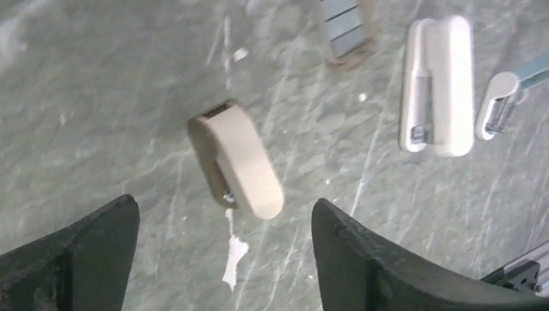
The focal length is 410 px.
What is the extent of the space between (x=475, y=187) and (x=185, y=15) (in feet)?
1.185

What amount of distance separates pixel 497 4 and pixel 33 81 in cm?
40.8

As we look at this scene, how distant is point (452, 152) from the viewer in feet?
1.026

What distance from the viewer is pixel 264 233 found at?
27.7cm

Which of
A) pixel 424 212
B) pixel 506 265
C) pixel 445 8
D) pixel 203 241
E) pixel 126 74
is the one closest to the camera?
pixel 126 74

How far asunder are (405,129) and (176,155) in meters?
0.199

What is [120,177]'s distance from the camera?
20.8cm

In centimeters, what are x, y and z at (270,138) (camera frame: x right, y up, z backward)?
(-0.3, 1.1, -26.4)

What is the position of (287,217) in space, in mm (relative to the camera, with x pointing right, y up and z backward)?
(8, -44, -286)

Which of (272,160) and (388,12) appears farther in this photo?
(388,12)

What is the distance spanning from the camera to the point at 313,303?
32.1cm

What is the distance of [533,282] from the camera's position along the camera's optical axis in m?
0.563

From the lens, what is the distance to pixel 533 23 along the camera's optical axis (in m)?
0.451

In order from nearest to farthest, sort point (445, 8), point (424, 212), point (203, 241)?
point (203, 241)
point (445, 8)
point (424, 212)

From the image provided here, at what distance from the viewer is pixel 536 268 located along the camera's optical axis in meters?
0.561

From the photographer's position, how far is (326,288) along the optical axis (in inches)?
4.80

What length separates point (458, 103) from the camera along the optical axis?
307 millimetres

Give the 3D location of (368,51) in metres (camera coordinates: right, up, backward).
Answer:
(0.066, 0.074, -0.294)

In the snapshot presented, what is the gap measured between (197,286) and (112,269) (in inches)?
5.73

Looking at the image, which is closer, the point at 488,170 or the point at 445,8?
the point at 445,8

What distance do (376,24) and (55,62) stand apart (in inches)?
8.77

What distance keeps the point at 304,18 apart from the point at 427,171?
0.652 ft

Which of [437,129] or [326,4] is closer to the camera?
[326,4]
